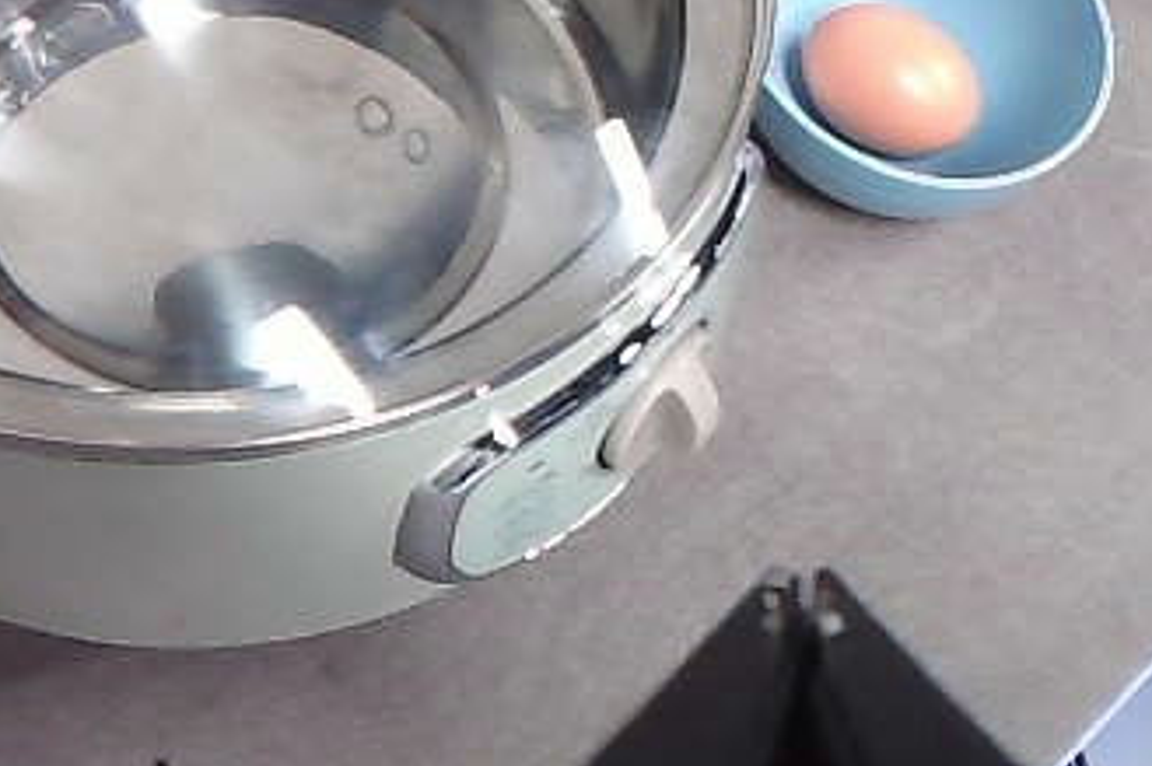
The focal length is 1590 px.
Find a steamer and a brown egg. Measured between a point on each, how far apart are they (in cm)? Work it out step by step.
Steamer: at (183, 480), depth ≈ 28.6 cm
Brown egg: at (887, 78), depth ≈ 47.7 cm
Gap in the image plane ≈ 16.9 cm
Depth gap = 47.7 - 28.6 = 19.1 cm
Distance = sqrt(gap in the image plane^2 + depth gap^2) = sqrt(16.9^2 + 19.1^2) = 25.5 cm
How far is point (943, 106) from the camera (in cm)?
48.4
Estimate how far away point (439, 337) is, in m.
0.305
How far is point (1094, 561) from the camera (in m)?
0.463
